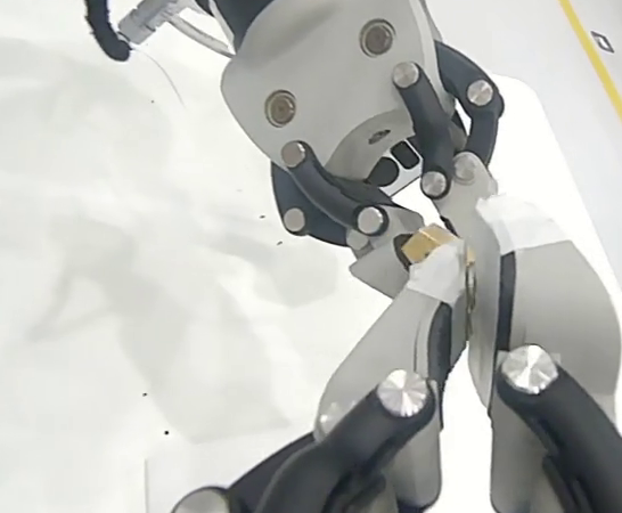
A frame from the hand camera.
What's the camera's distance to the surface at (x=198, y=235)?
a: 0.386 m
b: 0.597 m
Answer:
a: 0.386 m
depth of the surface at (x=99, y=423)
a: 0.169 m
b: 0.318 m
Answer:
b: 0.318 m
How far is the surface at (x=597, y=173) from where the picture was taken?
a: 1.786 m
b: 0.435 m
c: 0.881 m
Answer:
a: 1.786 m
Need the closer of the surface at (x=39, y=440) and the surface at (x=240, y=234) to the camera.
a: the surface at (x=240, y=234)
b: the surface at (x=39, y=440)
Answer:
b: the surface at (x=39, y=440)
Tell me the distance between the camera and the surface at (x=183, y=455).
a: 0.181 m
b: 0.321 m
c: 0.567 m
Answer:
b: 0.321 m
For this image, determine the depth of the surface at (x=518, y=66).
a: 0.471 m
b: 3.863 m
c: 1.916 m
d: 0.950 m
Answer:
c: 1.916 m
